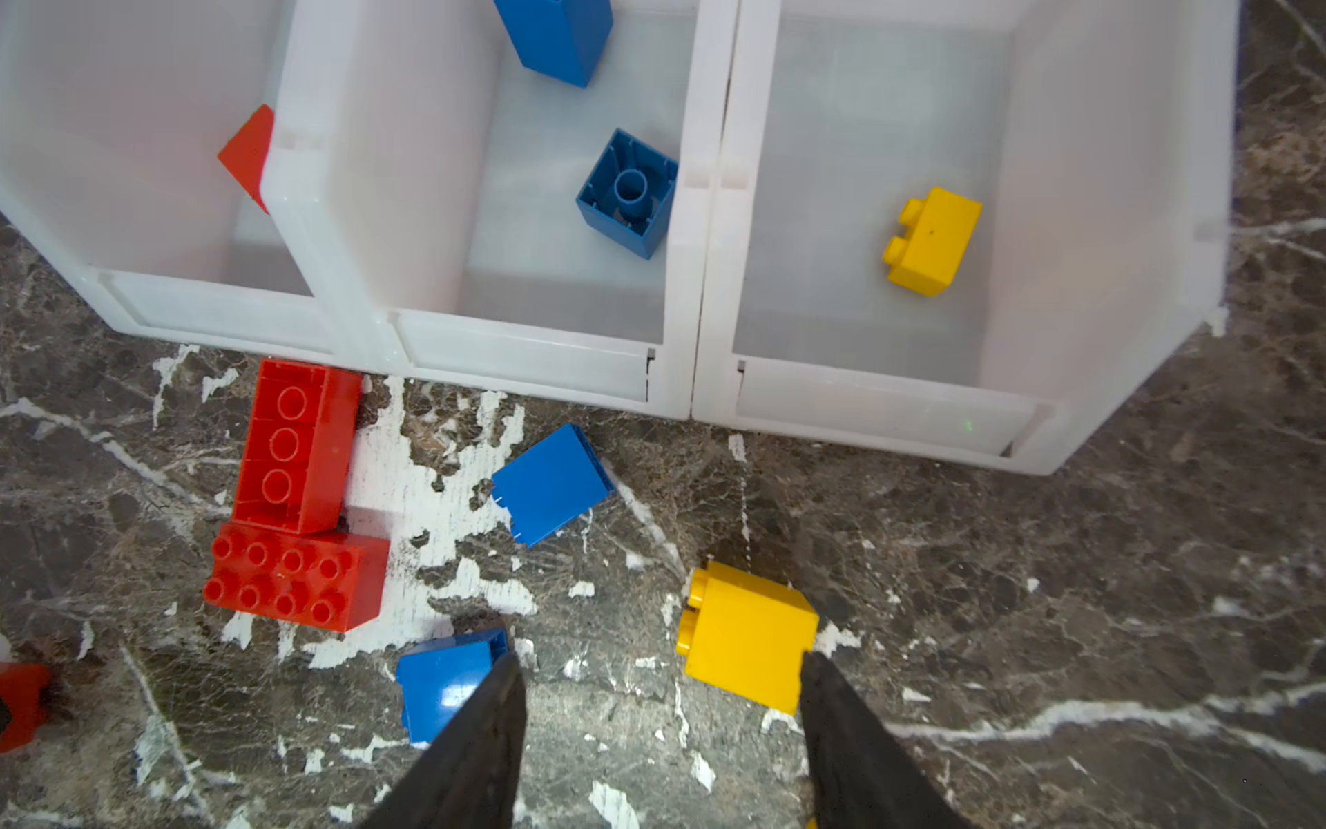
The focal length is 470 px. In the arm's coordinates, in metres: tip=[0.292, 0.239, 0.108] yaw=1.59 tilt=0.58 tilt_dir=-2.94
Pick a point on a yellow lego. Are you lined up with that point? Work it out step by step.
Yellow lego: at (746, 636)
Going straight down, the gripper lands at: (683, 572)
Error right in the picture ≈ 0.023 m
Error up in the picture ≈ -0.012 m
Picture right, in the arm's axes = (cos(yaw), sin(yaw)) = (cos(1.59), sin(1.59)) = (-0.019, 1.000)
Picture up, in the arm's axes = (-sin(yaw), cos(yaw)) = (-1.000, -0.019)
Move = error right * picture right + error up * picture up = 0.023 * (-0.019, 1.000) + (-0.012) * (-1.000, -0.019) = (0.012, 0.023) m
New position = tip + move = (0.292, 0.239) + (0.012, 0.023) = (0.304, 0.262) m
Distance to move = sqrt(0.012^2 + 0.023^2) = 0.026 m
Lined up (within 0.02 m)? 0.026 >= 0.02, so no
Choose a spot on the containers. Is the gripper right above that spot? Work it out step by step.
Containers: at (523, 360)
Going straight down, the gripper lands at: (683, 572)
Error right in the picture ≈ -0.054 m
Error up in the picture ≈ 0.076 m
Picture right, in the arm's axes = (cos(yaw), sin(yaw)) = (cos(1.59), sin(1.59)) = (-0.019, 1.000)
Picture up, in the arm's axes = (-sin(yaw), cos(yaw)) = (-1.000, -0.019)
Move = error right * picture right + error up * picture up = -0.054 * (-0.019, 1.000) + 0.076 * (-1.000, -0.019) = (-0.075, -0.055) m
New position = tip + move = (0.292, 0.239) + (-0.075, -0.055) = (0.217, 0.184) m
Distance to move = sqrt((-0.075)^2 + (-0.055)^2) = 0.093 m
Lined up (within 0.02 m)? 0.093 >= 0.02, so no
